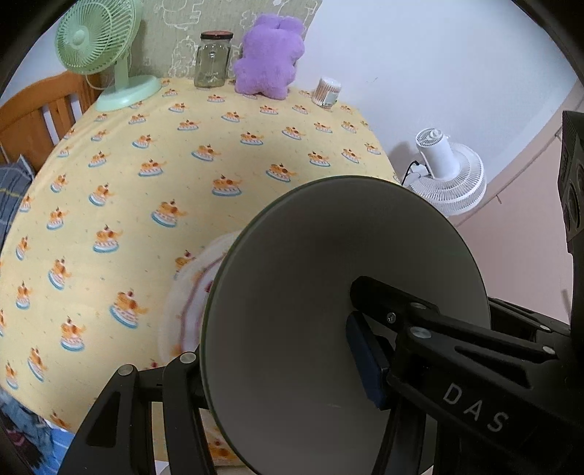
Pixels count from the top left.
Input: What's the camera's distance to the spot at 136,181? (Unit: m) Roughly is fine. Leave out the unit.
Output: 0.23
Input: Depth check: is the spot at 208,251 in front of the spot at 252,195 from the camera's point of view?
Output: yes
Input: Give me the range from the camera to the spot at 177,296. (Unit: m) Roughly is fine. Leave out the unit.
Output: 0.16
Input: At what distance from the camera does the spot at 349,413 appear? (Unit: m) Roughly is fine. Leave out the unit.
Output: 0.09
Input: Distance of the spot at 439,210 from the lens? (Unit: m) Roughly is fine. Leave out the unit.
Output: 0.58
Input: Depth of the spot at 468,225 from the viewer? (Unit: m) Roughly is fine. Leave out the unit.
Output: 0.91
